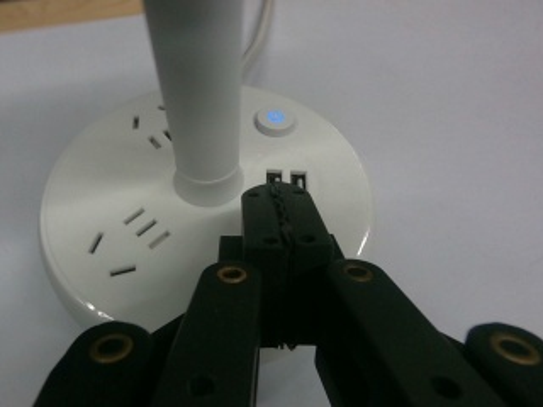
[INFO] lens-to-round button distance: 15 cm
